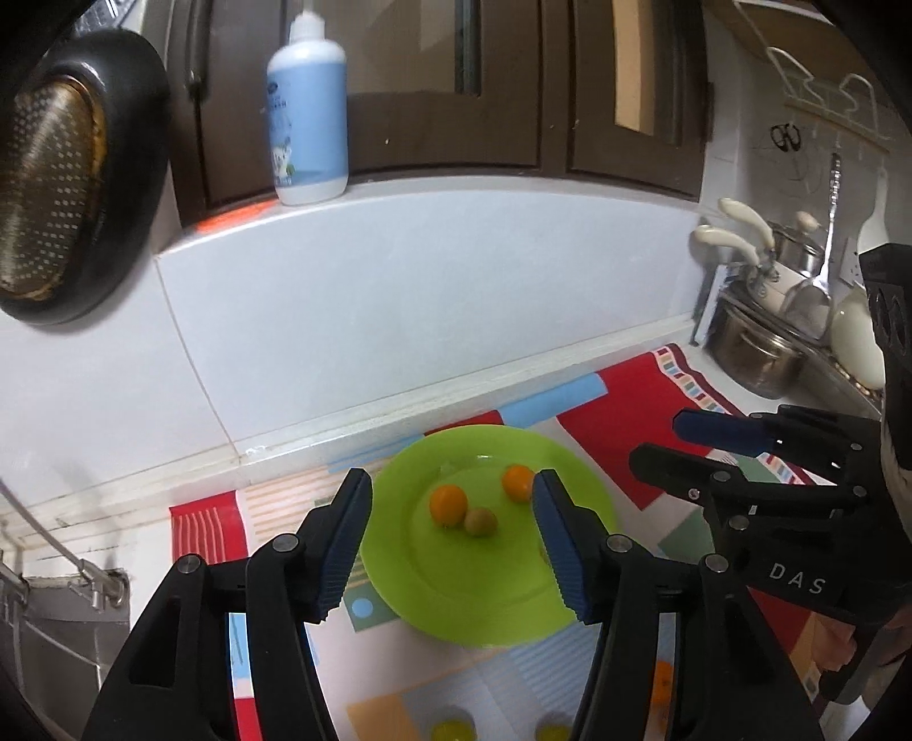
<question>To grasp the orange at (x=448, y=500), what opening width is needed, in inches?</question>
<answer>1.2 in.</answer>
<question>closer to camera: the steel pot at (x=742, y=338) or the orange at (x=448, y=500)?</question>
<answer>The orange.</answer>
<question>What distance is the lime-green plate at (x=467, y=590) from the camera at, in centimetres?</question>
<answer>23.8 cm.</answer>
